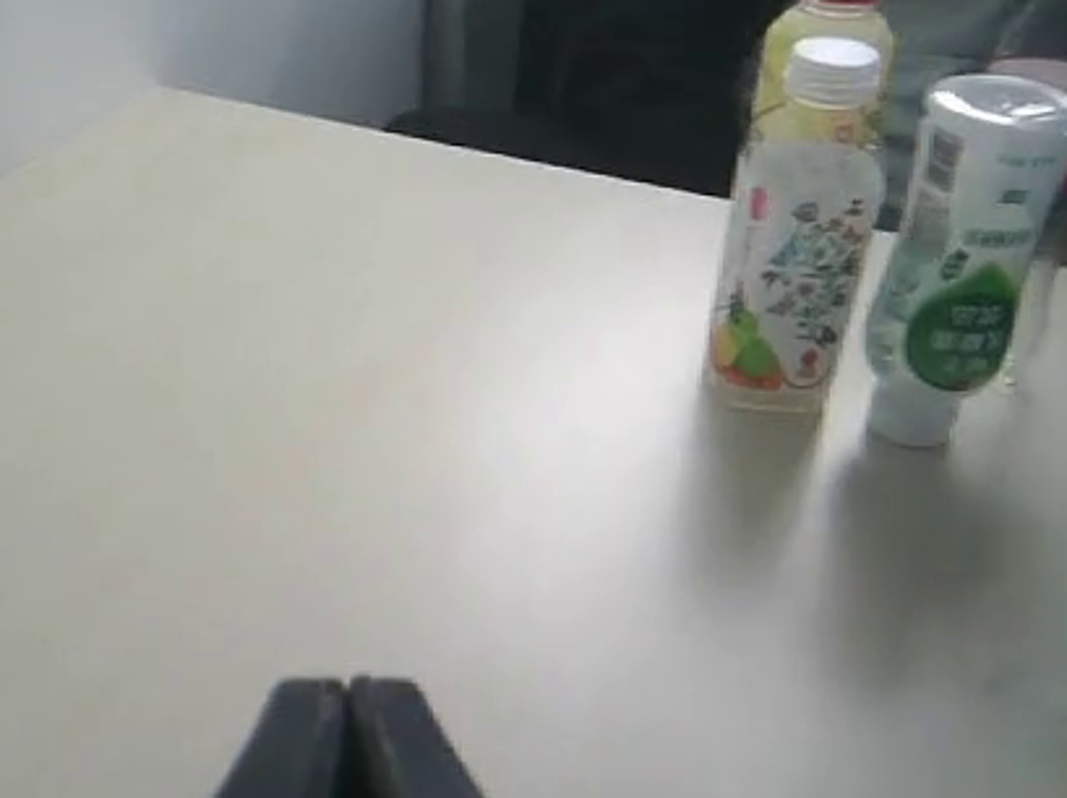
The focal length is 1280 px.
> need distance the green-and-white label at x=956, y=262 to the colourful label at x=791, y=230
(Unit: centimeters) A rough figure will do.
About 7 centimeters.
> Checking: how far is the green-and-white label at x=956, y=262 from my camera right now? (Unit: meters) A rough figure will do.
About 0.57 meters.
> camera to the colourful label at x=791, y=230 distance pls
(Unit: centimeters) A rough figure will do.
About 60 centimeters.
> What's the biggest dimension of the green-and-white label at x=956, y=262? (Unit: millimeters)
About 111 millimeters.
